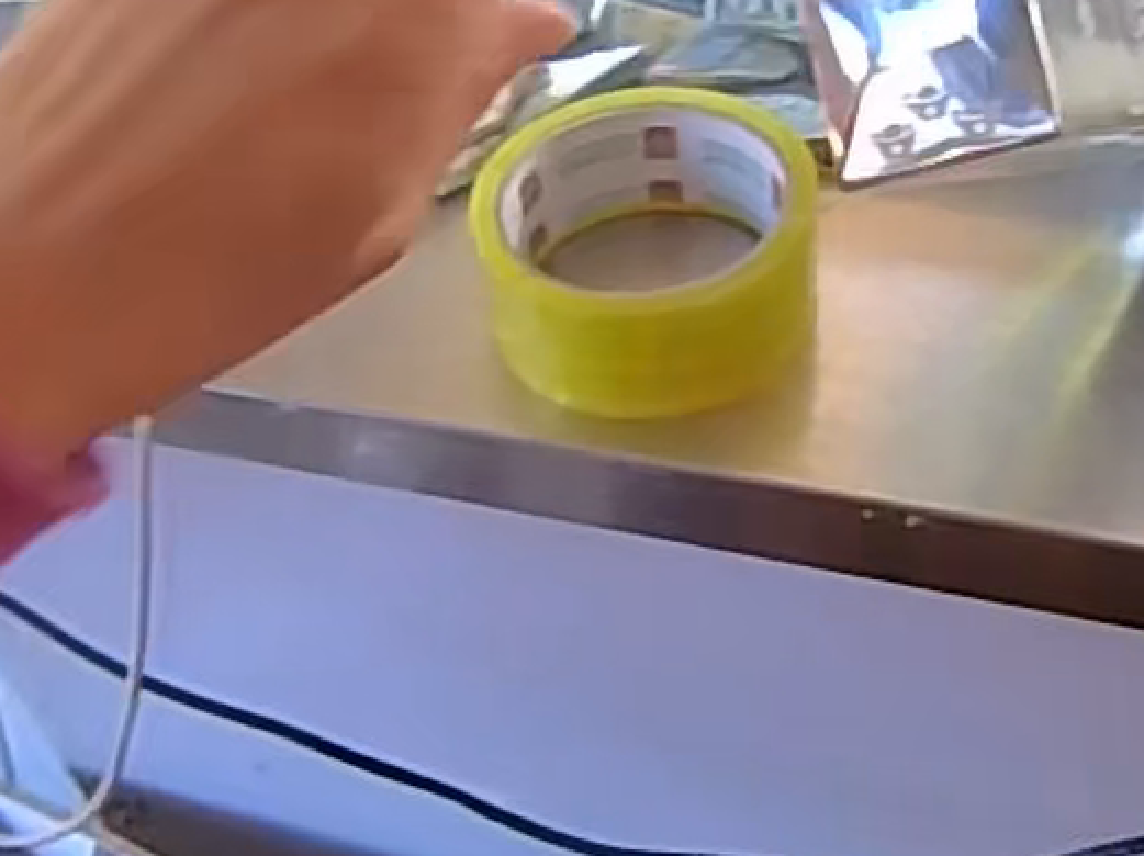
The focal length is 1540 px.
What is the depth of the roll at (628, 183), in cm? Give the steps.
Endpoints: (467, 224), (818, 224)
Real size ~ 9.5 cm
Apparent size = 818 - 467 = 351 px
Distance = focal length * real size / apparent size = 1540 * 9.5 / 351 = 41.7 cm
